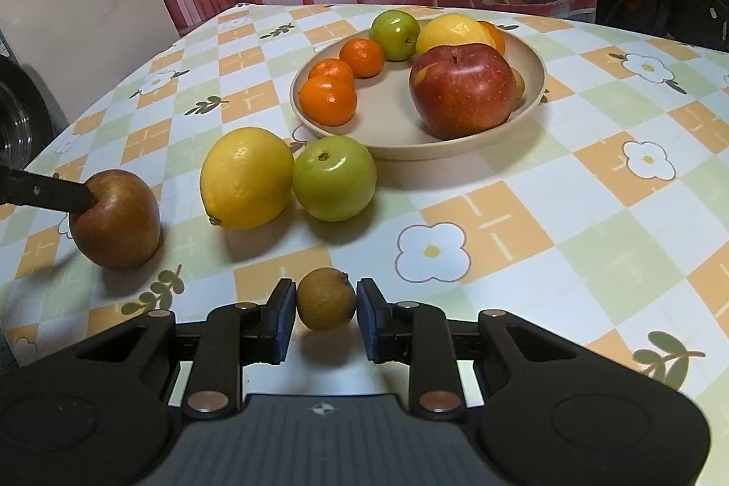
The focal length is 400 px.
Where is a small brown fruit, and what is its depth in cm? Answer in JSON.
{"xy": [326, 299], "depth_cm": 13.0}
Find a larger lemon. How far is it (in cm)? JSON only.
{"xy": [246, 178], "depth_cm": 21.0}
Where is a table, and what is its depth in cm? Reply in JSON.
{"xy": [591, 180], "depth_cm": 19.8}
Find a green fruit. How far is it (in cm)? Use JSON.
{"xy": [396, 35], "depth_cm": 31.7}
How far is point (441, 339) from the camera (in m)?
0.078
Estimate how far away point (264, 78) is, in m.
0.392
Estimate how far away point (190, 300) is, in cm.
21.5
